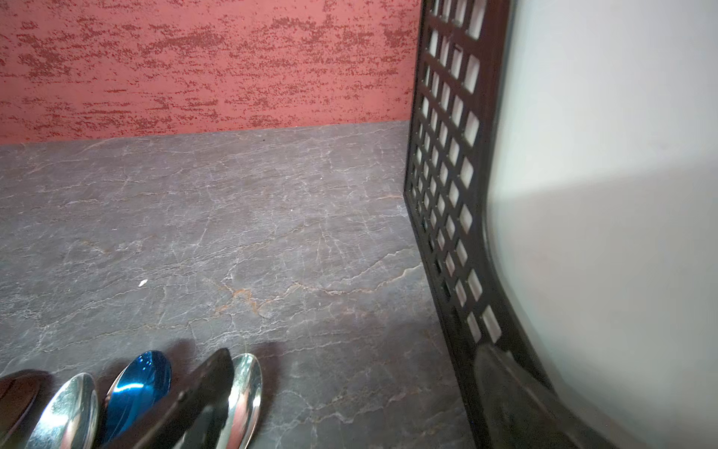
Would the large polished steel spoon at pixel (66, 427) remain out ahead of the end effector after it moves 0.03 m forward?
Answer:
nope
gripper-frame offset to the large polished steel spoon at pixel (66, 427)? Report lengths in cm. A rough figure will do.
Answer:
left 17 cm, down 8 cm, forward 2 cm
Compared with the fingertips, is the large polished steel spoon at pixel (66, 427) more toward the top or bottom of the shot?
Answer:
bottom
